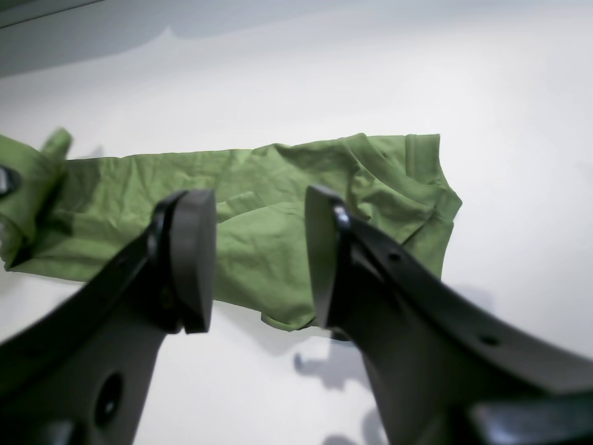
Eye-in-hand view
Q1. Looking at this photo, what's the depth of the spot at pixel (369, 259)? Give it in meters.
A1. 0.084 m

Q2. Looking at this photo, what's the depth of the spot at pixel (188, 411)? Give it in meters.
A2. 0.292 m

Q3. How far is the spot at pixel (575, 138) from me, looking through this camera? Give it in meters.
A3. 0.330 m

